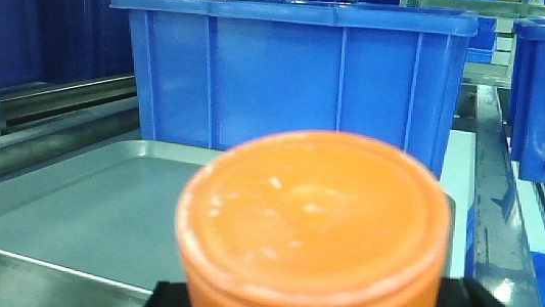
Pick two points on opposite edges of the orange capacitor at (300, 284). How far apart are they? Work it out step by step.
Physical size ≈ 4.0 cm
Edges: (187, 284), (439, 284)
Apparent size = 439 - 187 = 252 px
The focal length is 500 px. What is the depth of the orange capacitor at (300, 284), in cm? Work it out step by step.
Distance from the camera = focal length * physical size / apparent size = 500 * 4.0 / 252 = 7.9 cm
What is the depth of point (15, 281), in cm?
31.1
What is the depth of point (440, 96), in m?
0.439
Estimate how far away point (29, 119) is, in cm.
68.3
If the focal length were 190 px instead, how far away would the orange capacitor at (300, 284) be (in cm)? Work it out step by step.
Distance from the camera = focal length * physical size / apparent size = 190 * 4.0 / 252 = 3.0 cm
